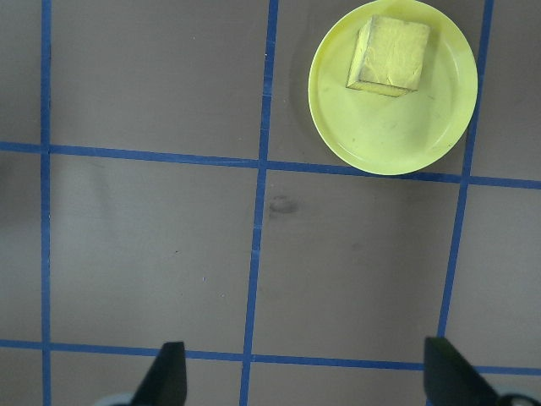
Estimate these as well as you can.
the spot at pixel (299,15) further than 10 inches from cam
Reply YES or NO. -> YES.
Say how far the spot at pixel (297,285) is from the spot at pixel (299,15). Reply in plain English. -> Straight line: 12.0 inches.
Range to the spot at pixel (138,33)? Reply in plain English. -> Close to 16.5 inches.
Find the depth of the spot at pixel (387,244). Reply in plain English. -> The spot at pixel (387,244) sits about 18.3 inches away.
